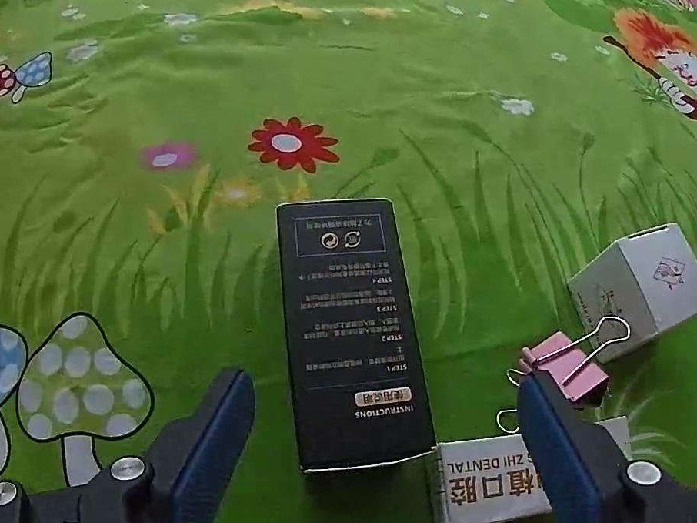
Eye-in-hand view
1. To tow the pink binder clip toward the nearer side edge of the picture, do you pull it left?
No
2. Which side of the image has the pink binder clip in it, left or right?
Right
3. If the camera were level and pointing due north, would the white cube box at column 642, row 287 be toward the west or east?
East
